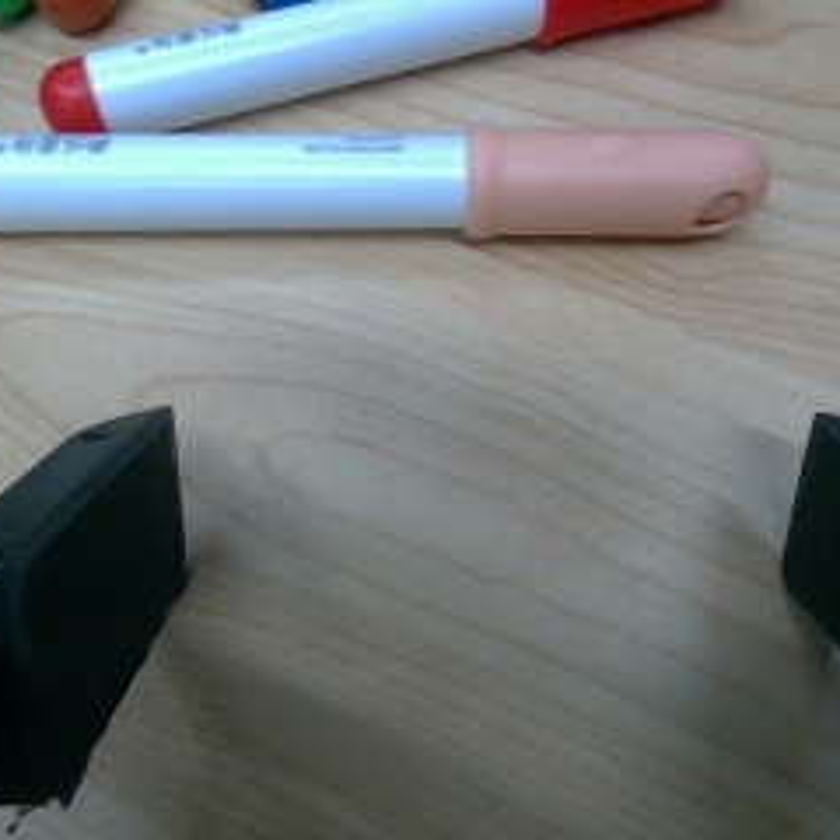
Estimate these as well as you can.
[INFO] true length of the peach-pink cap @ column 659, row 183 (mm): 46
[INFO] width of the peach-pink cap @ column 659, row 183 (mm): 16
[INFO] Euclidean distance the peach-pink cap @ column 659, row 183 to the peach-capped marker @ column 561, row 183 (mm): 15
